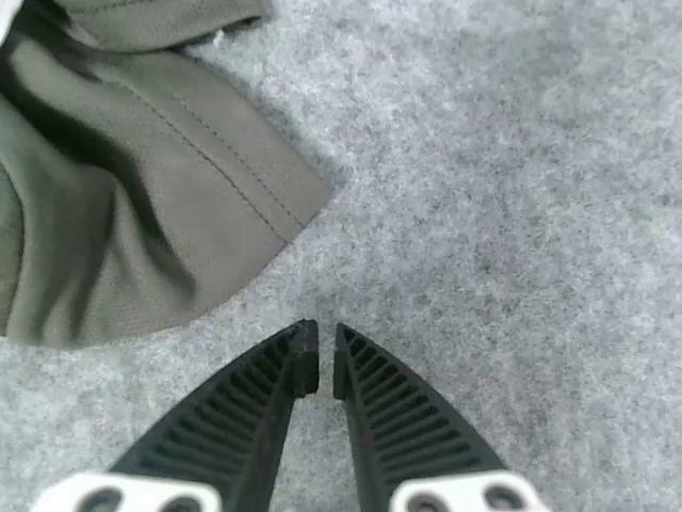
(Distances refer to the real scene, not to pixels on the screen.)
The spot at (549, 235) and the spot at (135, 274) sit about 4 inches from each other.
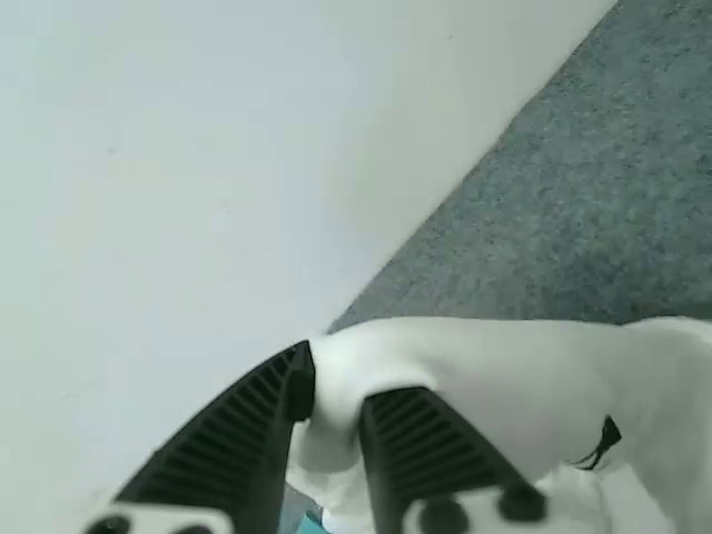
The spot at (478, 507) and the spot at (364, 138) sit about 17 inches from each other.
